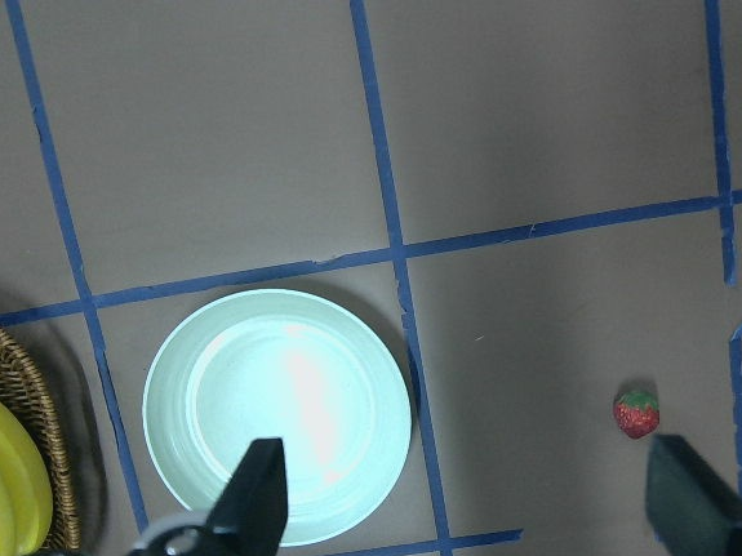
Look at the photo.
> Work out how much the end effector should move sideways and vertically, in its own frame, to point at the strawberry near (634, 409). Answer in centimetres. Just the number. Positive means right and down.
(+13.6, +9.2)
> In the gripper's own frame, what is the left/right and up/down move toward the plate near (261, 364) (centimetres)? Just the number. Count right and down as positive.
(-13.9, +6.5)
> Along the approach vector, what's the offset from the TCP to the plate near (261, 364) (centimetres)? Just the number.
28.7
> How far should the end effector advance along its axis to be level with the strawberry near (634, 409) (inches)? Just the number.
10.5
